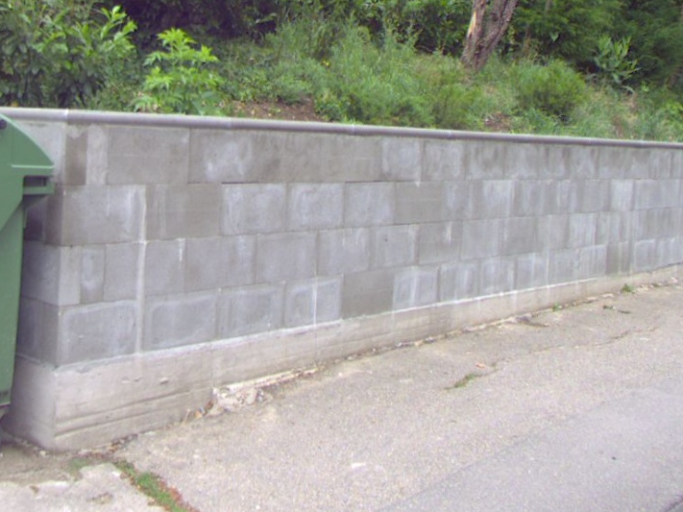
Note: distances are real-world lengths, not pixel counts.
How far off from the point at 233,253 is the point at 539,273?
3.18 meters

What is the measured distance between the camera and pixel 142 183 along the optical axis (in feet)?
13.9

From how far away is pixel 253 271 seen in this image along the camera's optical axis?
489 centimetres

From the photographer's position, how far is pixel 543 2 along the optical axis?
45.6 feet

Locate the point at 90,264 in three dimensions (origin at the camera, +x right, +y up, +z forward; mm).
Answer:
(-1073, -47, 4027)

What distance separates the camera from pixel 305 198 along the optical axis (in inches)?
203

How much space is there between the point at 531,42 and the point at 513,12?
1.93m

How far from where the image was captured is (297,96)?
786 cm

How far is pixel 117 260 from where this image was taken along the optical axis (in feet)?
13.7

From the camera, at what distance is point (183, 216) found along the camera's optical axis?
176 inches

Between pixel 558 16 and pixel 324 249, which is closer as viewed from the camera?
pixel 324 249

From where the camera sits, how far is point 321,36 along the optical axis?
8.91m

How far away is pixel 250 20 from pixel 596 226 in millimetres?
3593

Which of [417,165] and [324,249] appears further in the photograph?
[417,165]

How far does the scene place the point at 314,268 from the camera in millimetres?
5286

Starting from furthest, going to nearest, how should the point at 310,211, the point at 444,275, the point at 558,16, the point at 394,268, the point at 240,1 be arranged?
the point at 558,16
the point at 240,1
the point at 444,275
the point at 394,268
the point at 310,211

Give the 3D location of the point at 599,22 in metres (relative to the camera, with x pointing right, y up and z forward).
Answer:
(3.34, 2.99, 13.35)

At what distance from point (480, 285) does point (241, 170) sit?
97.3 inches

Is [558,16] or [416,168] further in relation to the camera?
[558,16]

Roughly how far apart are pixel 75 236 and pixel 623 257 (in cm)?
564

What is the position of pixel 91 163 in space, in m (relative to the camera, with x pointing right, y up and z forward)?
(-1.06, 0.37, 3.97)

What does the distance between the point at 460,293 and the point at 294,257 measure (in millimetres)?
1642

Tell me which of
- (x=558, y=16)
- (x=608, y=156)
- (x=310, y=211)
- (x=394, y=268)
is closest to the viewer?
(x=310, y=211)
